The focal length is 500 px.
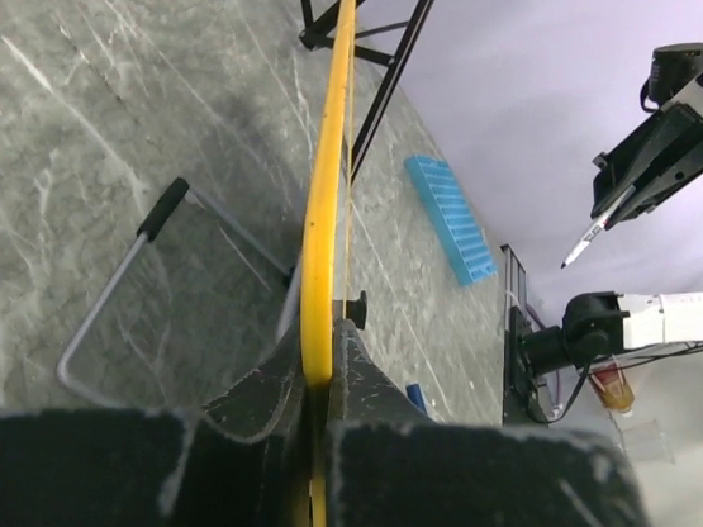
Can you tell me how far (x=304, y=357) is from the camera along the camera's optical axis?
0.331 feet

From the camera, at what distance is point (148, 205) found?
11.44 inches

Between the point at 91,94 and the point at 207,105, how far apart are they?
9.8 centimetres

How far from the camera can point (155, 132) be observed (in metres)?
0.320

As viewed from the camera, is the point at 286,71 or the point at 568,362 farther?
the point at 568,362

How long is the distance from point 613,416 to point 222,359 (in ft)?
3.704

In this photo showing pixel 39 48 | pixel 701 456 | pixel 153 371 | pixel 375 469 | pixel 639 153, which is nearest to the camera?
pixel 375 469

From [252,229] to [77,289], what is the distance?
14.3 centimetres

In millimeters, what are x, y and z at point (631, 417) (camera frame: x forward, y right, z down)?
(1107, 630, 347)

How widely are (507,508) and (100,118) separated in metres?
0.317

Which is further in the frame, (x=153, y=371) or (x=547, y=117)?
(x=547, y=117)

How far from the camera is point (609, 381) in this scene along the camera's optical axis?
1.096m

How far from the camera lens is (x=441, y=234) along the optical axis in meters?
0.671

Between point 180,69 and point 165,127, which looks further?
point 180,69

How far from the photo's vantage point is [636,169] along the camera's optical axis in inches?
18.27

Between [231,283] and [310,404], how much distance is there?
9.71 inches

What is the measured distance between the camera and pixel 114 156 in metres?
0.285

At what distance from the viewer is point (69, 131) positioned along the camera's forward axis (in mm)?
266

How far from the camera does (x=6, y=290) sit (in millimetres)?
208

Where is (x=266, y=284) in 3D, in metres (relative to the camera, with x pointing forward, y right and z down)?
(0.347, -0.059, 0.015)

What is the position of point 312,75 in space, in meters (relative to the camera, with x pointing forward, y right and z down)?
(0.557, -0.044, -0.211)

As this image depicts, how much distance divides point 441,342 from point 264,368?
46.2cm

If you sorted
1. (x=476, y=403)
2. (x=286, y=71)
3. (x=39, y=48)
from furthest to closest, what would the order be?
(x=476, y=403) > (x=286, y=71) > (x=39, y=48)
